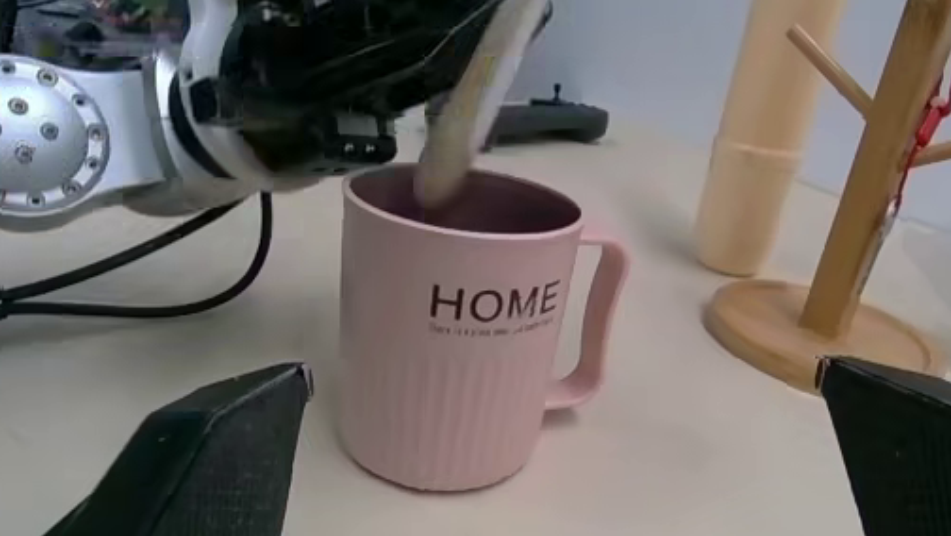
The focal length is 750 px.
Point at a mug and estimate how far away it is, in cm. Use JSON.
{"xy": [451, 301], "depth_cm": 22.5}
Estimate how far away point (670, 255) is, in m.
0.533
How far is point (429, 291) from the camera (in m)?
0.224
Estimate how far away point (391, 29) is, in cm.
21.6
